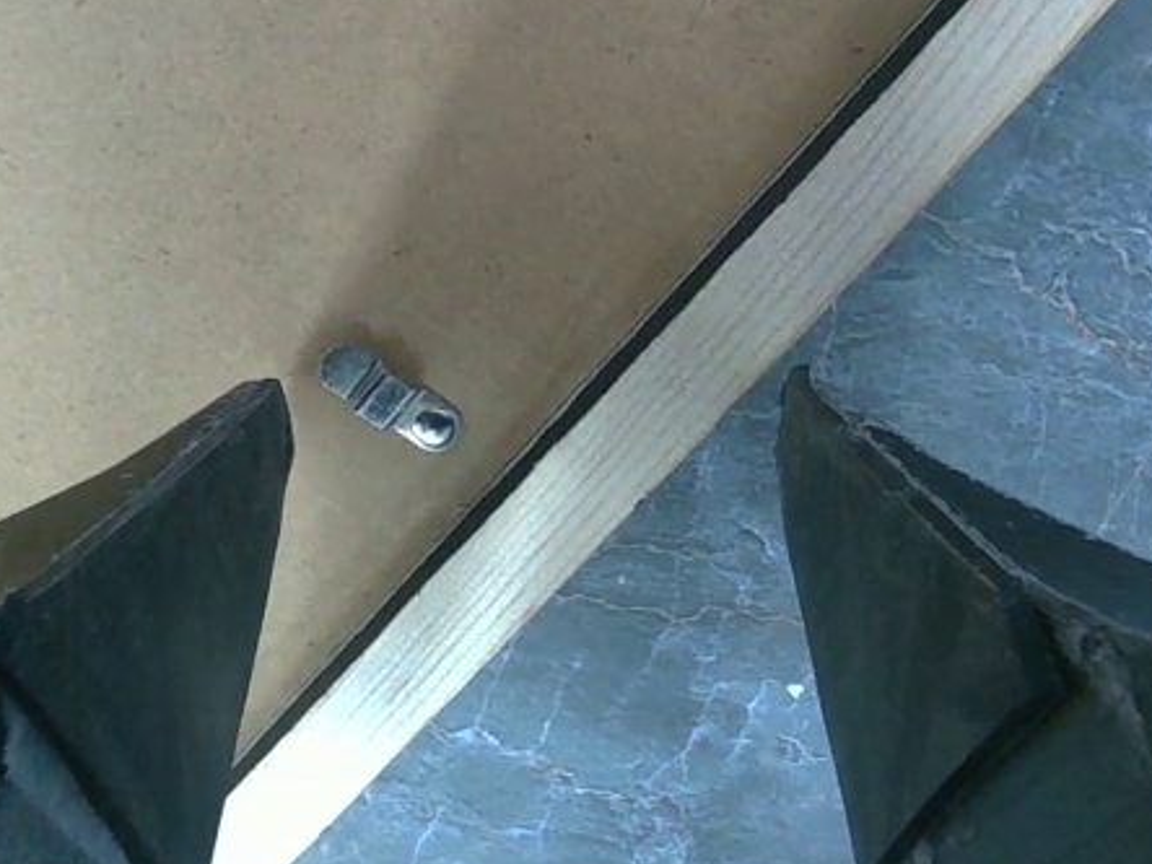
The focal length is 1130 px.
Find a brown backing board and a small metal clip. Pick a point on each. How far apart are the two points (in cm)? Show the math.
Brown backing board: pixel (123, 24), depth: about 14.8 cm
Small metal clip: pixel (390, 403), depth: about 16.0 cm
Offset across the image: about 6.1 cm
Depth offset = 16.0 - 14.8 = 1.2 cm
Distance = sqrt(offset across the image^2 + depth offset^2) = sqrt(6.1^2 + 1.2^2) = 6.2 cm
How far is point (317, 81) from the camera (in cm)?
15.1
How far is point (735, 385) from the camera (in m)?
0.152
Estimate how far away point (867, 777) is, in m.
0.108
